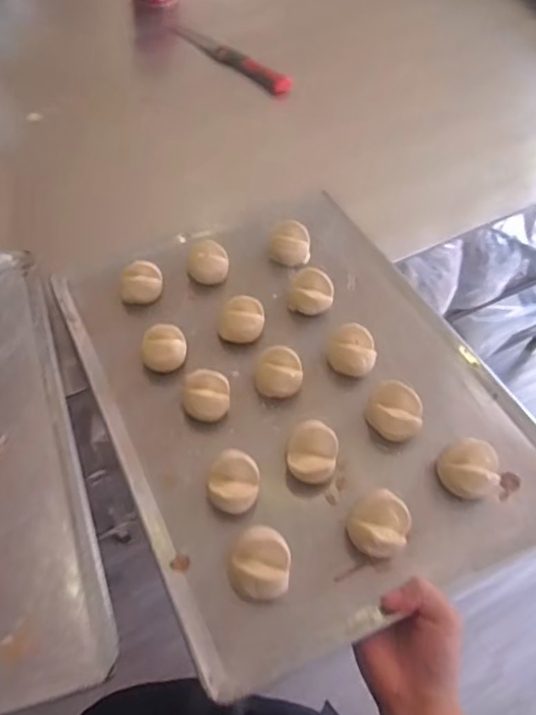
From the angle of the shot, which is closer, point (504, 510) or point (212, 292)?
point (504, 510)

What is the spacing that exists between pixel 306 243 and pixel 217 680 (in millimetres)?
420

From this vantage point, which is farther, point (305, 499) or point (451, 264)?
point (451, 264)

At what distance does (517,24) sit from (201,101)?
1.542 feet

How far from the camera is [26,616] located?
38.0cm

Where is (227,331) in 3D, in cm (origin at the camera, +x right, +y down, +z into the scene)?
(-4.0, -2.2, 57.2)

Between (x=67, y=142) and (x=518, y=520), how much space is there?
666 millimetres

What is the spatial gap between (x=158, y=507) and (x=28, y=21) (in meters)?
0.765

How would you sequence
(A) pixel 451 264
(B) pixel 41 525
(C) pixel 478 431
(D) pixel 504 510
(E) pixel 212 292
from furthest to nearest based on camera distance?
(A) pixel 451 264 → (E) pixel 212 292 → (C) pixel 478 431 → (D) pixel 504 510 → (B) pixel 41 525

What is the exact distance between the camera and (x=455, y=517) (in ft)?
1.541

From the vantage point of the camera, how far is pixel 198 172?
80.2cm

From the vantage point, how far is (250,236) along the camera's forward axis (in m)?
0.665

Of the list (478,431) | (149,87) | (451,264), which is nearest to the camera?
(478,431)

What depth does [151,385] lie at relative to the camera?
21.45 inches

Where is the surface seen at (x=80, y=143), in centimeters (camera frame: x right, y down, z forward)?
(-24.1, -26.9, 77.5)

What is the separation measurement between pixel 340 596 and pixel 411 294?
0.312m

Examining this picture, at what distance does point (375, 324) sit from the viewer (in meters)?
0.593

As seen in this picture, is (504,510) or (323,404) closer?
(504,510)

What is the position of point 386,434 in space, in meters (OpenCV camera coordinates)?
(0.093, 0.064, 0.492)

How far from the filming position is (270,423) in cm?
52.0

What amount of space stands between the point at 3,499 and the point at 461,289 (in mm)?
901

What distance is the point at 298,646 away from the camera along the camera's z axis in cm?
40.9

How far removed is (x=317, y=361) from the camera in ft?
1.850
